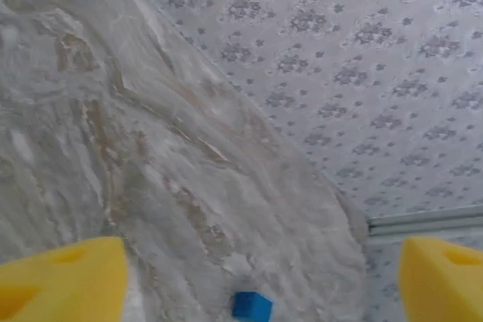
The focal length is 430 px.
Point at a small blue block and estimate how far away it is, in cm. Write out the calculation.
Location: (252, 309)
Endpoints: (234, 306), (270, 311)
Size in pixels = sqrt((270 - 234)^2 + (311 - 306)^2) = 36 px
Physical size ≈ 4.9 cm
Depth = focal length * physical size / size in pixels = 430 * 4.9 / 36 = 58.5 cm
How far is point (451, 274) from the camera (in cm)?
7.1
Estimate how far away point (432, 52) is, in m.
0.57
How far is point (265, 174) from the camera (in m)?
0.68
